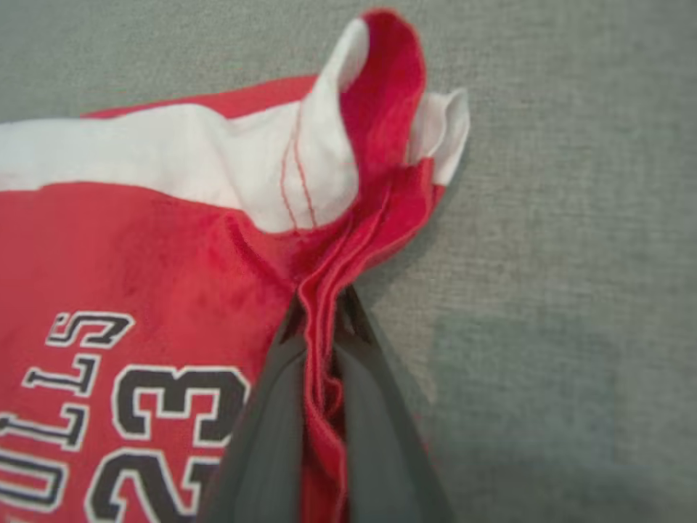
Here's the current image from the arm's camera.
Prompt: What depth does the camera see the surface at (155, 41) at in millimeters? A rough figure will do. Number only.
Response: 151

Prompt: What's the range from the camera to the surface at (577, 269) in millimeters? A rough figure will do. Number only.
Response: 92

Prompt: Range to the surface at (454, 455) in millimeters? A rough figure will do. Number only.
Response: 87

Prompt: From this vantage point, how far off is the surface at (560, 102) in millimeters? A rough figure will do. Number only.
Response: 104

